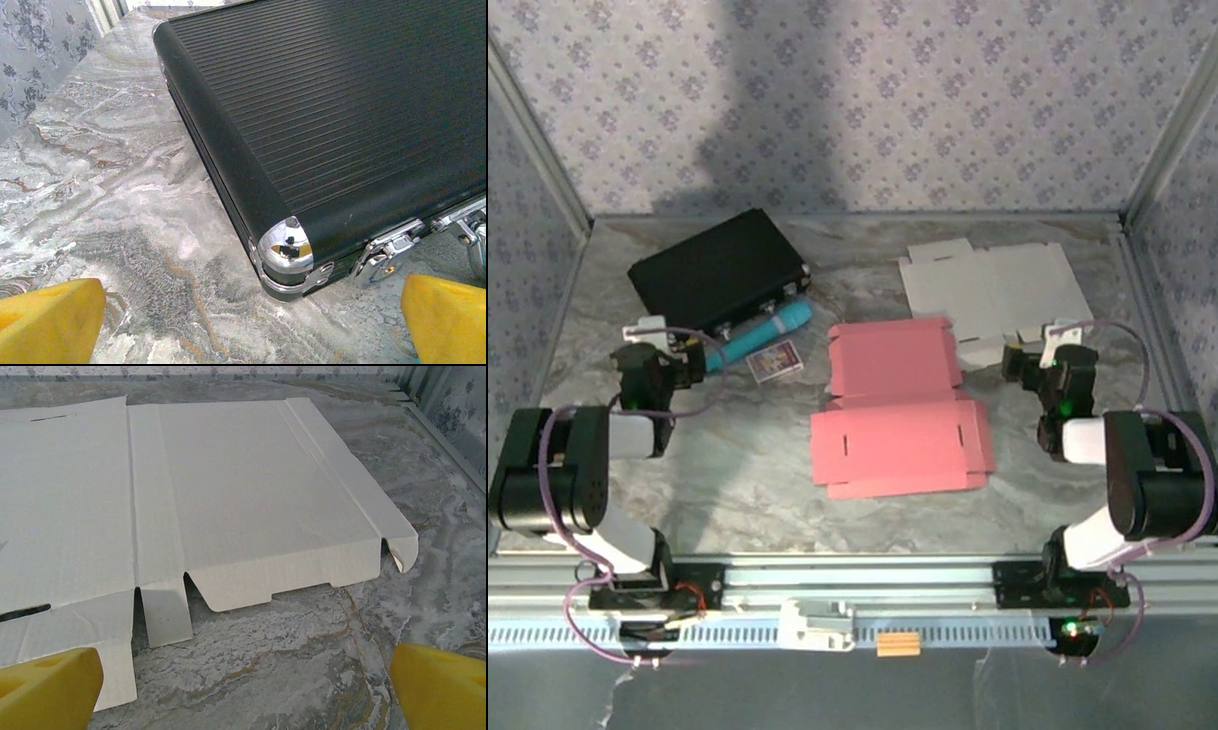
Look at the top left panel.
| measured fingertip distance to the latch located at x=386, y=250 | 60 mm |
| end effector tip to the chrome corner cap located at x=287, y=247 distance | 22 mm |
